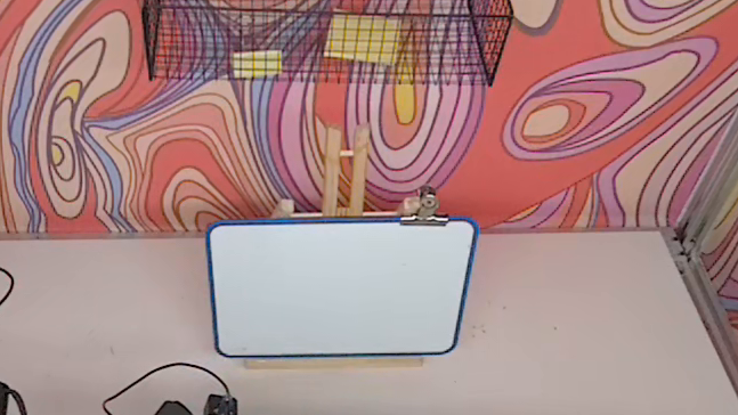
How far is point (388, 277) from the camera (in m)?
0.956
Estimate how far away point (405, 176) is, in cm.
119.6
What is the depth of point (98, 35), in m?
1.027
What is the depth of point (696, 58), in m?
1.051
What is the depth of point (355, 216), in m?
0.921
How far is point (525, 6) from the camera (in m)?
0.993
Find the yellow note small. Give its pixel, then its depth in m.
(267, 64), 0.843 m
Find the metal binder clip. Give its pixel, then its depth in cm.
(423, 209), 88.5 cm
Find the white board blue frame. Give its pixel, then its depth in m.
(314, 287), 0.964 m
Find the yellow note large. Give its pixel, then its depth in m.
(350, 37), 0.911 m
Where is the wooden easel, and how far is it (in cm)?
(353, 205), 91.3 cm
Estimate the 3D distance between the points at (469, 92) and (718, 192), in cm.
40.2
